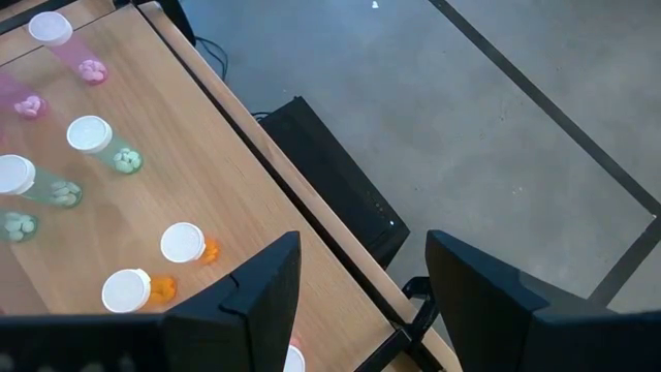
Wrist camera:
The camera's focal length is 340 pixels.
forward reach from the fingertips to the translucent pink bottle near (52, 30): 17.8 centimeters
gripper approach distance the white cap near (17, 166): 11.4 centimeters
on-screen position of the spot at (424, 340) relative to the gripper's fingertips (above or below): Below
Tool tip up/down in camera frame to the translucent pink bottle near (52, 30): Up
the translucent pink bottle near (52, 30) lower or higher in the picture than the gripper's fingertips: Higher
